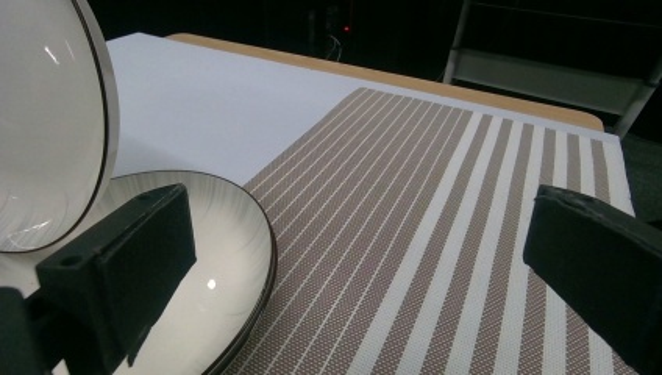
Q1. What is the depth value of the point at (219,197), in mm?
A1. 241 millimeters

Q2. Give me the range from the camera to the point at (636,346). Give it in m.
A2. 0.060 meters

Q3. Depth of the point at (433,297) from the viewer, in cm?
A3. 21.1 centimeters

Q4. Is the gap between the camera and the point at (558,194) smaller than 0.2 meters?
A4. yep

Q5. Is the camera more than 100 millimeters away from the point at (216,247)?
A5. yep

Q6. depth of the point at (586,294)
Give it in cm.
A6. 7.0 centimeters

